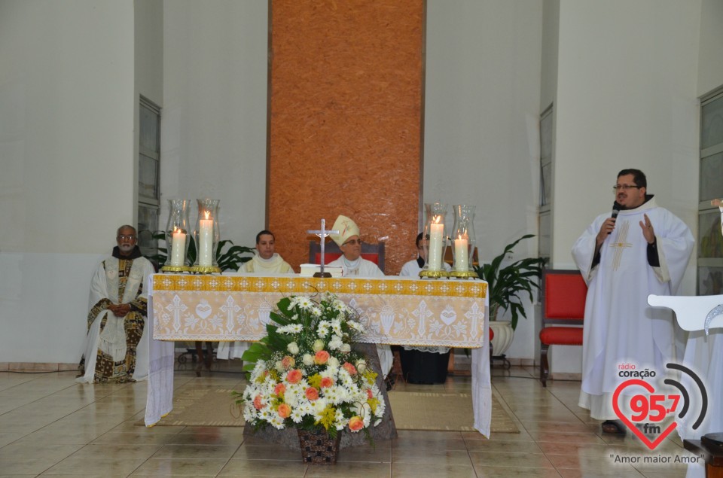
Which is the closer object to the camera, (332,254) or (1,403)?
(1,403)

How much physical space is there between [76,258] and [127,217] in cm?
72

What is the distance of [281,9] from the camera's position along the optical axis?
8.88 metres

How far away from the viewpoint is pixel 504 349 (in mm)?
8062

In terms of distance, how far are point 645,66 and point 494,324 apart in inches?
124

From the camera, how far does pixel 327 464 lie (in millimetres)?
4230

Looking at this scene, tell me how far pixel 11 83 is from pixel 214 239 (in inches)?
175

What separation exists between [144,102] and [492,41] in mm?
4202

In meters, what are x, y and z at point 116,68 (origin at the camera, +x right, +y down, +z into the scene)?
(-2.68, -1.86, 7.89)

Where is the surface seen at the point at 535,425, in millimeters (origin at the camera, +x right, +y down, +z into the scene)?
(1294, 1386, 5359)

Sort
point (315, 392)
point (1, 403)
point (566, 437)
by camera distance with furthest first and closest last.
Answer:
1. point (1, 403)
2. point (566, 437)
3. point (315, 392)

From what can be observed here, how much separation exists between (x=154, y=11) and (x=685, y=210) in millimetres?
6405

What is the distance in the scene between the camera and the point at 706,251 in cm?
713

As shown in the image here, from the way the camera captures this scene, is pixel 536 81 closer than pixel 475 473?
No

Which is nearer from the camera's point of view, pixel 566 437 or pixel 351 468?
pixel 351 468

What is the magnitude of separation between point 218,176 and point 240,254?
1001 mm

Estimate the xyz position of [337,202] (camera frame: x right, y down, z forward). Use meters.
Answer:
(-0.29, -0.44, 8.80)

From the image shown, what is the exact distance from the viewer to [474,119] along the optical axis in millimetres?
8766

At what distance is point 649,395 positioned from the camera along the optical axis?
4.73 meters

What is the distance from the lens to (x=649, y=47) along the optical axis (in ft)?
24.9

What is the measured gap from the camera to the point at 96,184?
25.7 feet

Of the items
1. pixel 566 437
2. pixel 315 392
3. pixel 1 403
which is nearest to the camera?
pixel 315 392

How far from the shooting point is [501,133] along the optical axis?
8742 mm
